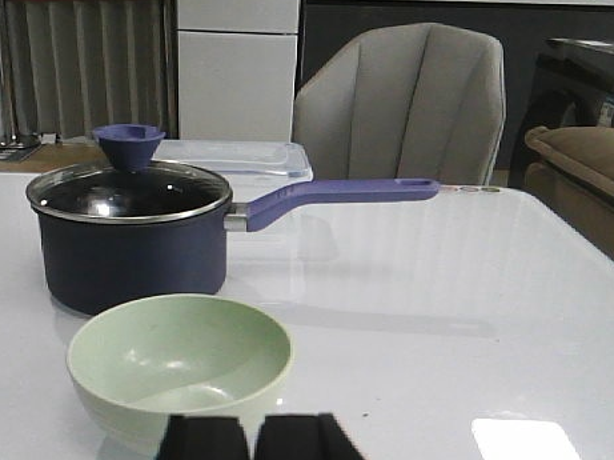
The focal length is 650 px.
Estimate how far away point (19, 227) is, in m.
0.729
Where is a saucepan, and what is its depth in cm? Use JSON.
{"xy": [132, 228], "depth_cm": 50.3}
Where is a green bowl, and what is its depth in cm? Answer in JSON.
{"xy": [153, 359], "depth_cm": 46.6}
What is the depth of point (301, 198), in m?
0.566
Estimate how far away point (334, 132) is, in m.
1.607
